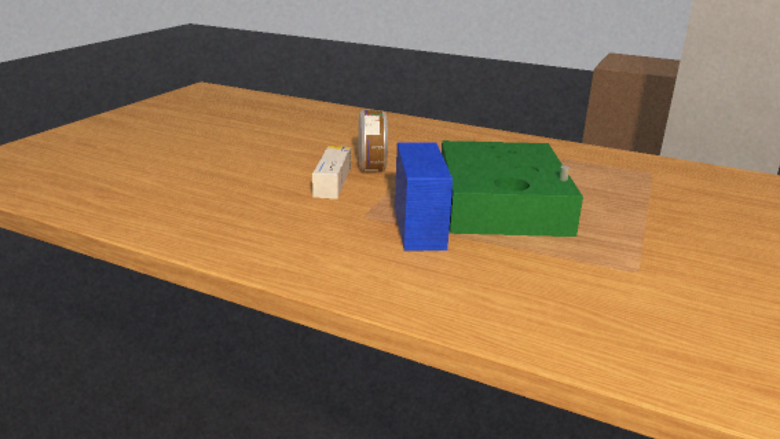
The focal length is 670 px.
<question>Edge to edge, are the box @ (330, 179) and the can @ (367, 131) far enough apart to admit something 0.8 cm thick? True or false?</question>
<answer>true</answer>
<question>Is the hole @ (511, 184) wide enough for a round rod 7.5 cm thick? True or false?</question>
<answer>false</answer>
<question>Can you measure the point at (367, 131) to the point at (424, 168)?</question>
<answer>19.0 cm</answer>
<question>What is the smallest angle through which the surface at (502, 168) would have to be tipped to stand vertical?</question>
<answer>90°</answer>
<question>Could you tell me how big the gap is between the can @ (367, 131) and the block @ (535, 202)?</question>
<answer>7.3 cm</answer>
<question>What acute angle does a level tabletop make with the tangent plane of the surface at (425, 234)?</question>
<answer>90°</answer>
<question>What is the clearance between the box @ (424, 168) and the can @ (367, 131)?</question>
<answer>8.9 cm</answer>
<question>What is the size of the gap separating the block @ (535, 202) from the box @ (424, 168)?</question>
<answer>1.0 cm</answer>
